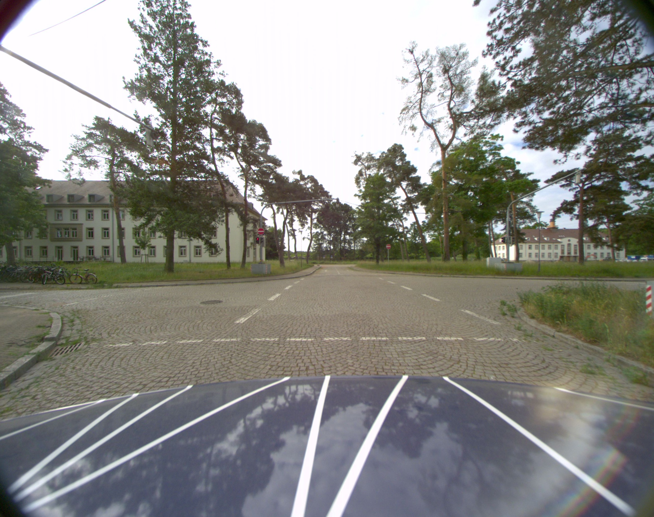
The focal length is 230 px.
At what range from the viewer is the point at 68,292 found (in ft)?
39.0

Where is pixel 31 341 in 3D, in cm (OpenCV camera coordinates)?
(-627, 169, 484)

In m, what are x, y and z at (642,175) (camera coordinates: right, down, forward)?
(30.40, -8.28, 22.25)

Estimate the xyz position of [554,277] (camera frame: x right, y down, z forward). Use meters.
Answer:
(18.41, 1.31, 18.67)

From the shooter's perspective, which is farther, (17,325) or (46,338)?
(17,325)

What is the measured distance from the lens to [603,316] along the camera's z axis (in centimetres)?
499

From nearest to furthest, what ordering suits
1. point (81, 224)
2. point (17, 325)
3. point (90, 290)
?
point (17, 325) < point (90, 290) < point (81, 224)

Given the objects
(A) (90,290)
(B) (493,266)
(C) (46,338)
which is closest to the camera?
(C) (46,338)

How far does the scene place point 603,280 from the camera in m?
17.5

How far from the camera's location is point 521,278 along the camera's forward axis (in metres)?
18.9

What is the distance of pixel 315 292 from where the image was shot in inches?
440

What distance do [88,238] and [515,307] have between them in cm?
6410

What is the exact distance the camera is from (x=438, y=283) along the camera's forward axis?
51.6 feet

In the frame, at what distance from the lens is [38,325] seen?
592cm

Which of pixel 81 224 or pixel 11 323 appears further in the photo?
pixel 81 224

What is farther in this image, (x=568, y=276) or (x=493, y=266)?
(x=493, y=266)

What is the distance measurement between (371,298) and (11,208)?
86.8ft

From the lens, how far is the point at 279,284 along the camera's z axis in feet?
50.0

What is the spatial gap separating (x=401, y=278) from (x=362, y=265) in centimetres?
2152

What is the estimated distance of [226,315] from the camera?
6948 mm

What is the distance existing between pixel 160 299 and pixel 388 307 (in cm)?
937

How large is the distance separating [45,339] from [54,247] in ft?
201

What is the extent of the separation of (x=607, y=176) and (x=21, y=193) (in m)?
56.1
